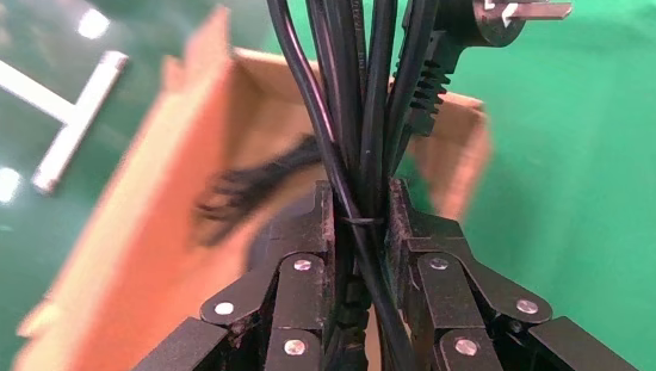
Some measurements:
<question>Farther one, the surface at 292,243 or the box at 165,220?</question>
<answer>The box at 165,220.</answer>
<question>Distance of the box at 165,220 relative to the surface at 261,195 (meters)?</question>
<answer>0.067m.</answer>
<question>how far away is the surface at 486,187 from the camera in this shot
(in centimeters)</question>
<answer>30.7cm.</answer>
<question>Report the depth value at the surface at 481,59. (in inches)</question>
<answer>13.0in.</answer>
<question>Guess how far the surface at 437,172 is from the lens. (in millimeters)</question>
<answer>313mm.</answer>
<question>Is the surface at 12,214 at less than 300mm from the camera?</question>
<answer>No.</answer>
